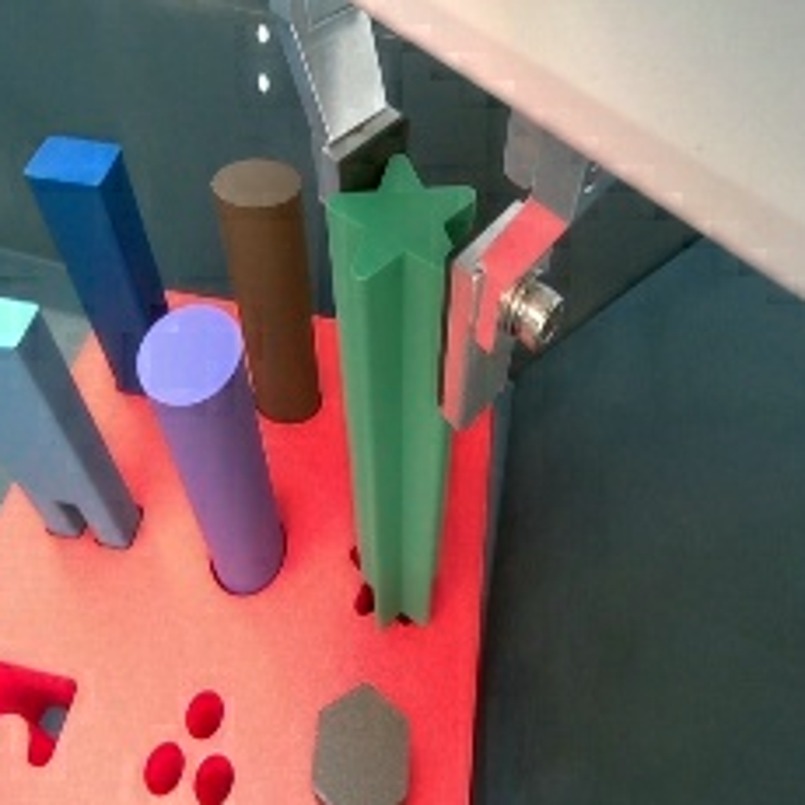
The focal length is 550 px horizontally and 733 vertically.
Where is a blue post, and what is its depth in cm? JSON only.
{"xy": [82, 190], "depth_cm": 21.0}
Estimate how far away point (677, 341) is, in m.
0.27
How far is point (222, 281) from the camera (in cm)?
39.0
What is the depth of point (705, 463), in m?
0.23
